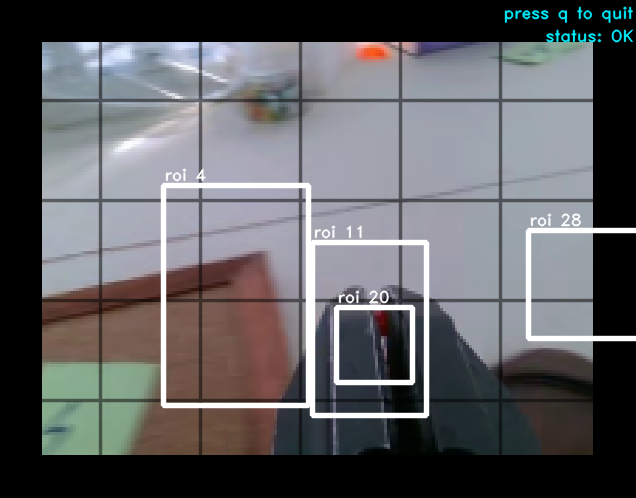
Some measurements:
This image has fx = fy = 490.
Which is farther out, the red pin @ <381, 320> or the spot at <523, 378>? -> The spot at <523, 378>.
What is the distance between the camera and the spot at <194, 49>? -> 0.444 m.
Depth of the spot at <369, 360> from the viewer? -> 0.070 m.
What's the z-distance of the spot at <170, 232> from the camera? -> 0.289 m.
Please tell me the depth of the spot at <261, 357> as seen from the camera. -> 0.185 m.
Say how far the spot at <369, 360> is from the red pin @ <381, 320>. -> 0.015 m.
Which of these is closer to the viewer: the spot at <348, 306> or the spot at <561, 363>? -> The spot at <348, 306>.
